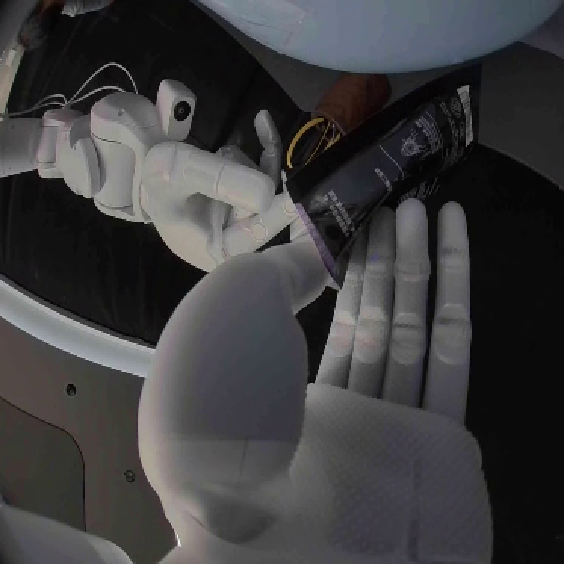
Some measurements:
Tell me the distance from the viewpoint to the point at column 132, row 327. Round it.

123 cm

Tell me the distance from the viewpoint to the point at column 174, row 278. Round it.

120 cm

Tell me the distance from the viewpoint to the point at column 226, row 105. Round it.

87 cm

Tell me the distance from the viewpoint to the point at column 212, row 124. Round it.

90 cm

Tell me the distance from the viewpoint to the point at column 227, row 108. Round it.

88 cm

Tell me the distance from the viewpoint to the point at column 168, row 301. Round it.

126 cm

